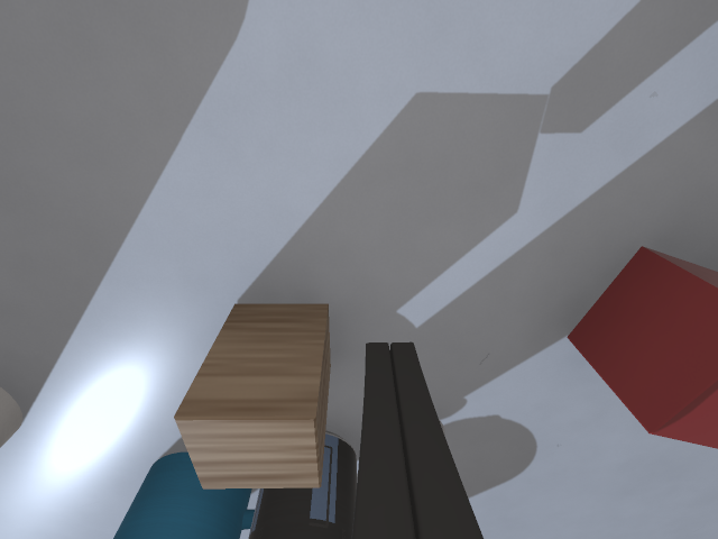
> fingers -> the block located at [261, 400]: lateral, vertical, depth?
In the end effector's own frame, reaching the block located at [261, 400] takes a move of 39 millimetres left, 11 millimetres down and 7 millimetres back.
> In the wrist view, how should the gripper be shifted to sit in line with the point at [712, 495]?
In the wrist camera view, aligning the jaws with the point at [712, 495] takes a move of 246 millimetres right and 184 millimetres down.
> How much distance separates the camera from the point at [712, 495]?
The camera is separated from the point at [712, 495] by 234 millimetres.
